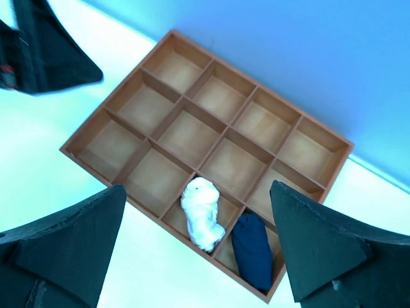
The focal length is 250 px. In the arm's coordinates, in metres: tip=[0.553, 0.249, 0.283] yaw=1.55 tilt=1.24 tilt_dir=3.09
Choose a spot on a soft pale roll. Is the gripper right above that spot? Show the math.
Soft pale roll: pixel (201, 215)
Where the gripper would land: (192, 224)
Offset right in the picture ≈ 0.013 m
Offset up in the picture ≈ 0.012 m
Picture right, in the arm's axes = (cos(yaw), sin(yaw)) = (cos(1.55), sin(1.55)) = (0.021, 1.000)
Picture up, in the arm's axes = (-sin(yaw), cos(yaw)) = (-1.000, 0.021)
Move = offset right * picture right + offset up * picture up = 0.013 * (0.021, 1.000) + 0.012 * (-1.000, 0.021) = (-0.012, 0.013) m
Target = tip + move = (0.553, 0.249) + (-0.012, 0.013) = (0.541, 0.262) m
Distance to move = sqrt((-0.012)^2 + 0.013^2) = 0.018 m
Lined up (within 0.02 m)? 0.018 < 0.02, so yes
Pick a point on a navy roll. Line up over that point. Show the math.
Navy roll: pixel (253, 251)
Where the gripper would land: (192, 224)
Offset right in the picture ≈ 0.079 m
Offset up in the picture ≈ -0.034 m
Picture right, in the arm's axes = (cos(yaw), sin(yaw)) = (cos(1.55), sin(1.55)) = (0.021, 1.000)
Picture up, in the arm's axes = (-sin(yaw), cos(yaw)) = (-1.000, 0.021)
Move = offset right * picture right + offset up * picture up = 0.079 * (0.021, 1.000) + (-0.034) * (-1.000, 0.021) = (0.036, 0.078) m
Target = tip + move = (0.553, 0.249) + (0.036, 0.078) = (0.589, 0.327) m
Distance to move = sqrt(0.036^2 + 0.078^2) = 0.086 m
Lined up before the move (within 0.02 m)? 0.086 >= 0.02, so no
